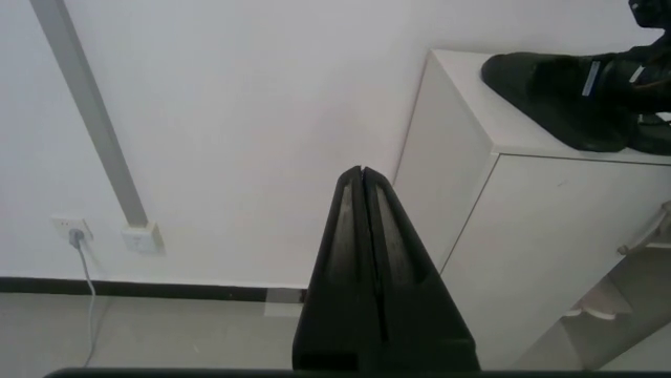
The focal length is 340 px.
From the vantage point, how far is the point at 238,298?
0.97 meters

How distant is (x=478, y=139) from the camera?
35.1 centimetres

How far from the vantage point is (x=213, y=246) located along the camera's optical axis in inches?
32.81

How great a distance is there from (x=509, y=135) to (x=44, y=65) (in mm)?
677

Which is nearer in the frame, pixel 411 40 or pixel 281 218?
pixel 411 40

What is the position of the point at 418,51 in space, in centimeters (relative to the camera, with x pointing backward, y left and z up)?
(-53.1, -13.2, 21.7)

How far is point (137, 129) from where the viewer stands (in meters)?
0.62

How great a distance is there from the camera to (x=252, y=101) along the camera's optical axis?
1.908 feet

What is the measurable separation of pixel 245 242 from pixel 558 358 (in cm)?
80.3

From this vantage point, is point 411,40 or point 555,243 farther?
point 411,40

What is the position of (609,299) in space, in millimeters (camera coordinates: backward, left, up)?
(-697, -566, -221)

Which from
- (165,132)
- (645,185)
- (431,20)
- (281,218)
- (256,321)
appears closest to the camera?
(645,185)

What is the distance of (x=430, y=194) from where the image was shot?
48.9 centimetres

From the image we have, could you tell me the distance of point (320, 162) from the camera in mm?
668

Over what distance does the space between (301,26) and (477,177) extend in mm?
339

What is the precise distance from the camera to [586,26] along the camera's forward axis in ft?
1.68

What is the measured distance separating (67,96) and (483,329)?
31.18 inches

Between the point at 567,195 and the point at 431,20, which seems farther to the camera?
the point at 431,20

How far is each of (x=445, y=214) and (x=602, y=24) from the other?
0.39 meters

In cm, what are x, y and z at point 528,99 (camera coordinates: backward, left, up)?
(-36.8, -21.1, 10.0)

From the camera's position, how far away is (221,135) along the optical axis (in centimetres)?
62.5

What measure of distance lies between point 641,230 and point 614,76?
193mm

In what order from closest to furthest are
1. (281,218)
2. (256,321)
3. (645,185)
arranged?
1. (645,185)
2. (281,218)
3. (256,321)
